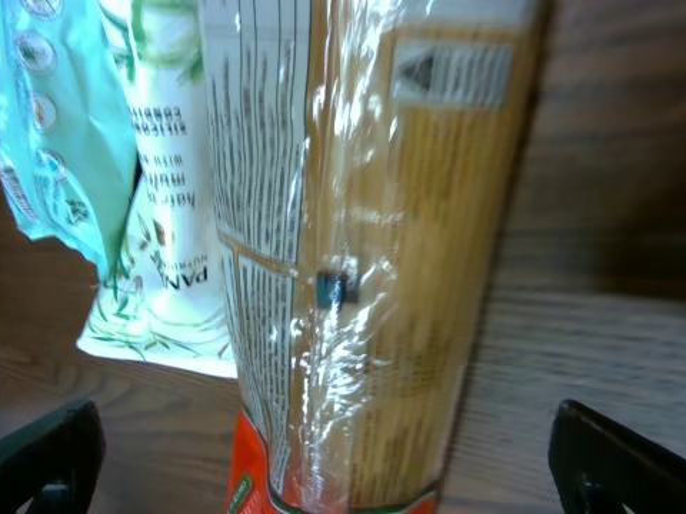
The estimated depth of the teal packet from the camera is 15 centimeters.
To aim the arm at the teal packet, jog it 9 centimeters to the left and 5 centimeters up.
